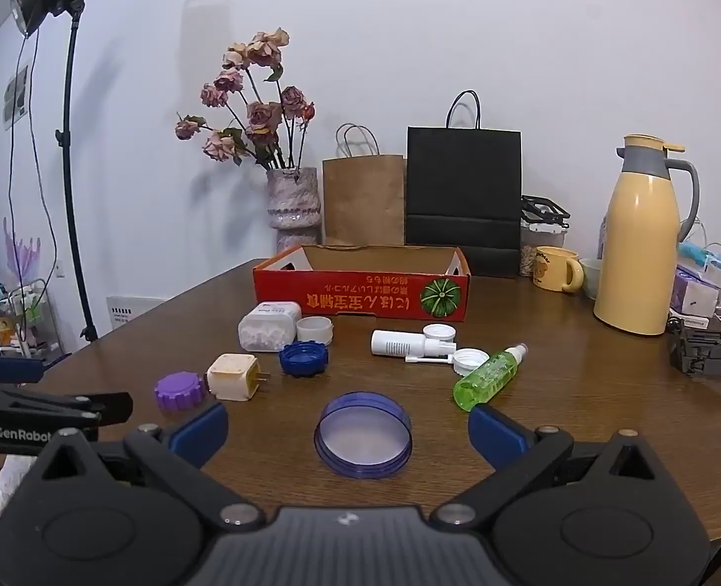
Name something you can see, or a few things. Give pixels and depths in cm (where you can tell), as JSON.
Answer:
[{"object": "dark blue cap", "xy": [304, 358]}, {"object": "green bottle", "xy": [490, 378], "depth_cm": 25.9}, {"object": "open red cardboard box", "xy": [361, 292]}, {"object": "light stand", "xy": [67, 170]}, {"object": "purple ridged cap", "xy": [181, 391]}, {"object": "white spray bottle", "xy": [406, 344]}]

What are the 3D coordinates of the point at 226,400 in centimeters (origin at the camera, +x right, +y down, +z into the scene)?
(-13.4, 10.8, 27.2)

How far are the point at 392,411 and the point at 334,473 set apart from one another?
0.07 meters

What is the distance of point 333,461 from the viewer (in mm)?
197

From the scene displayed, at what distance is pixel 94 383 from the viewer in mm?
260

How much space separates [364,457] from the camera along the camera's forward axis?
19.6 cm

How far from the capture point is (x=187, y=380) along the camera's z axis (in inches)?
10.29

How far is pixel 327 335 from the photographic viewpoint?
37.2 cm

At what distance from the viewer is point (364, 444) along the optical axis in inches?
7.89

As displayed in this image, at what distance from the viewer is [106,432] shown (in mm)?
194

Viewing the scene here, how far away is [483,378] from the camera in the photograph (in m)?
0.26

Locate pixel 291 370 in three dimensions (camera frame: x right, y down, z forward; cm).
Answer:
(-7.3, 8.2, 31.2)
